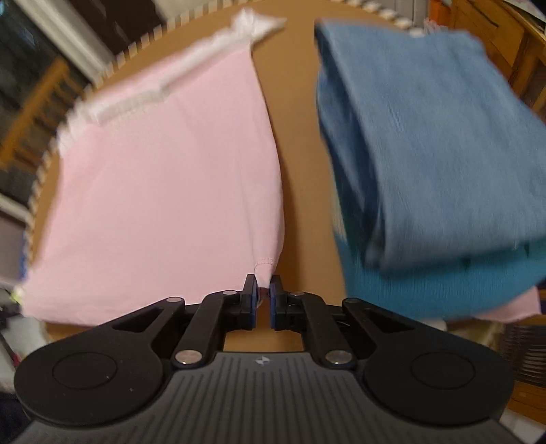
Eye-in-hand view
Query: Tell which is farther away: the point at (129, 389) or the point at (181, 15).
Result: The point at (181, 15)
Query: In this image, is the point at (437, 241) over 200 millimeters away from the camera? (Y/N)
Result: N
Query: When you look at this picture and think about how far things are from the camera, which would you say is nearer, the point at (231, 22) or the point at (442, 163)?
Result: The point at (442, 163)
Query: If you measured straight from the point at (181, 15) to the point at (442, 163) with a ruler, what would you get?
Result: 1431 millimeters
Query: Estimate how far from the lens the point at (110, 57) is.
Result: 1671 millimeters
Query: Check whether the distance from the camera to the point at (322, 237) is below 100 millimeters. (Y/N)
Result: N
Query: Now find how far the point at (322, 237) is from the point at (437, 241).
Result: 130 millimeters
